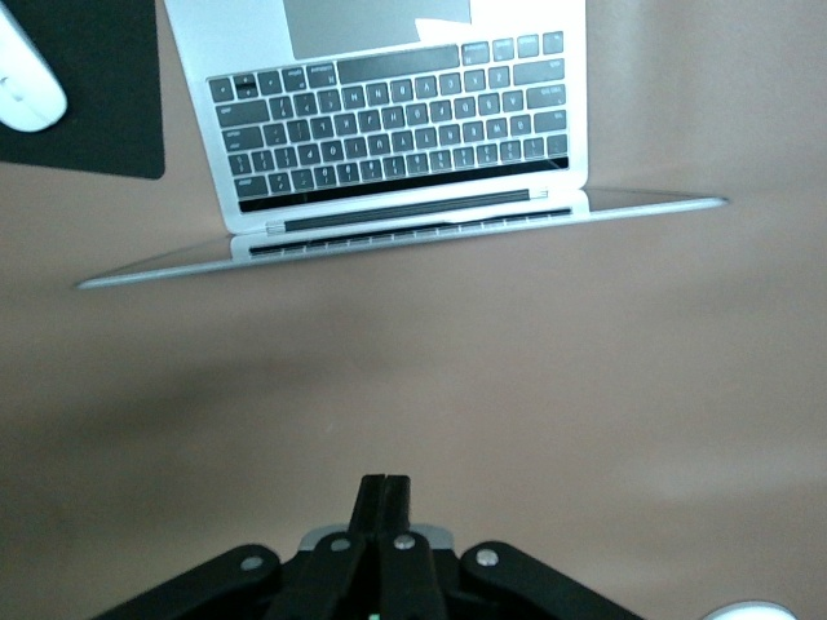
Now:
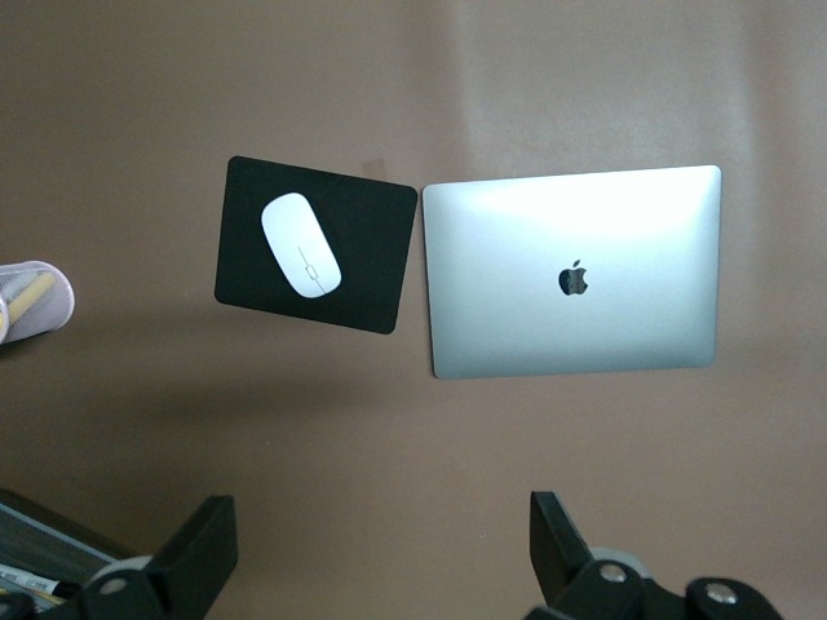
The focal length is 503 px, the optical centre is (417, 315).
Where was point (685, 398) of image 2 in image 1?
[556, 237]
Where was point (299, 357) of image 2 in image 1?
[44, 221]
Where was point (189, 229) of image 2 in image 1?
out of view
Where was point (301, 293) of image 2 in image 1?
[11, 125]
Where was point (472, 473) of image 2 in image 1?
[301, 355]
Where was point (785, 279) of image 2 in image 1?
[677, 60]
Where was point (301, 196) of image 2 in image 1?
out of view
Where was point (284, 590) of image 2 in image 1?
[105, 513]
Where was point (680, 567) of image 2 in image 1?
[564, 444]
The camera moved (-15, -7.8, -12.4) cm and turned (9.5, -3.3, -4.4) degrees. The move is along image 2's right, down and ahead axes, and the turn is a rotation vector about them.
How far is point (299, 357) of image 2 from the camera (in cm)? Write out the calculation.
In image 1: (44, 221)
Lens distortion: small
Without the rotation = (44, 221) rotated by (-9.5, 3.3, 4.4) degrees = (99, 282)
Shift in x = 99 - 299 = -200 px
Pixels from centre = 99 - 417 = -318 px
Depth = (focal length * move right - pixels from centre * move ahead) / shift = (503 * (-15) - (-318) * (-12.4)) / (-200) = (-7545 - 3943.2) / (-200) = -11488.2 / (-200) = 57.4 cm
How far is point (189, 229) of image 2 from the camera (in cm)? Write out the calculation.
In image 1: out of view, so can't triangulate
Depth by eye ~ 54.4 cm
